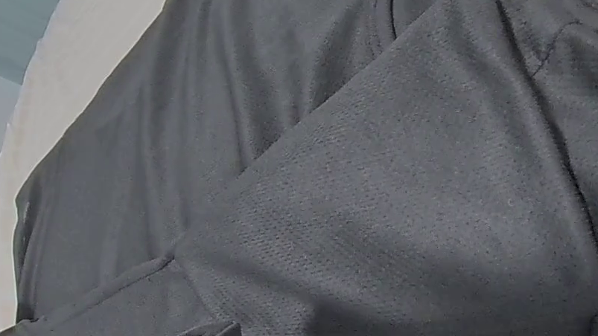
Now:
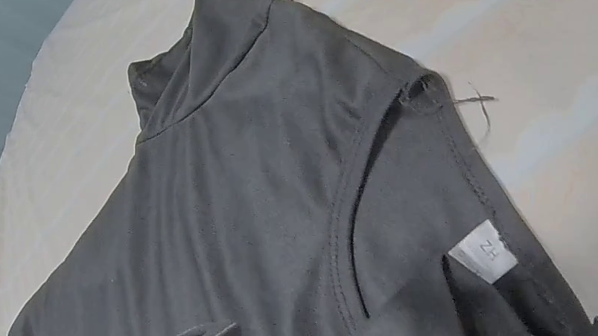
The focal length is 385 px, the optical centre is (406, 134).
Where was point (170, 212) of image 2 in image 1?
[203, 24]
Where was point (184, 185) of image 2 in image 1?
out of view
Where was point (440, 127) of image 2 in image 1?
out of view
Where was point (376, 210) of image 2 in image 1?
out of view
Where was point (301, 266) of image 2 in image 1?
[336, 22]
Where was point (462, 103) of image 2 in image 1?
out of view
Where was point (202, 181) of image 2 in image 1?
out of view
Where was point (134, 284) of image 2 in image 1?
[154, 98]
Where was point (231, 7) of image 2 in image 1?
out of view
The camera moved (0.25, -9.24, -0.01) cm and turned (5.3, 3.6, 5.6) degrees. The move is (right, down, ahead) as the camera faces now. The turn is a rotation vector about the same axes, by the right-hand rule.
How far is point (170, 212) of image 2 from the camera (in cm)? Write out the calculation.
Same point in image 1: (203, 24)
Lens distortion: too large to triangulate
Depth ≈ 23.9 cm
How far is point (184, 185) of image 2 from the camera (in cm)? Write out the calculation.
Same point in image 1: out of view, so can't triangulate
Depth ≈ 23.9 cm
